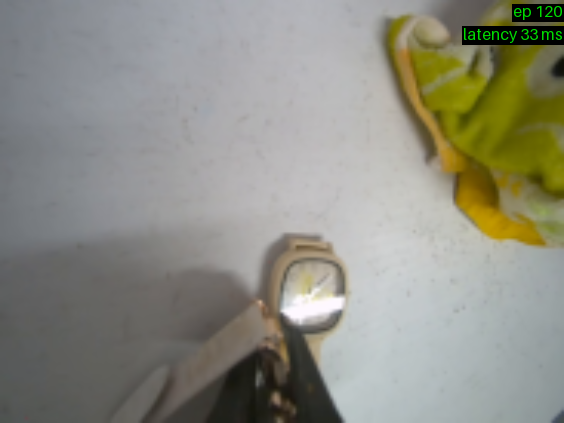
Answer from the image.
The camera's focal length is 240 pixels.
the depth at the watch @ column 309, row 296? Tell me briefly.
Depth: 3.9 inches.

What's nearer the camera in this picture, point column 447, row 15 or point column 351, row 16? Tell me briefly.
The closer one is point column 351, row 16.

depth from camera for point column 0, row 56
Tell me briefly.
2.6 inches or so.

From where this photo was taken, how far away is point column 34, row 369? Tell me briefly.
About 2.7 inches from the camera.

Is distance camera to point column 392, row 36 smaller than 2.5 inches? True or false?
False.

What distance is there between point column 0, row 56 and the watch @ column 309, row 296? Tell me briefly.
~4.9 inches

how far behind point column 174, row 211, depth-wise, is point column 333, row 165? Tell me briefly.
Around 1.1 inches deeper.

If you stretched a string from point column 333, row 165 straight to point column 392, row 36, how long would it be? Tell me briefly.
Roughly 2.7 inches in a straight line.

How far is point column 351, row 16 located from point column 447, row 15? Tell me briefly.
It comes to 3.0 inches.

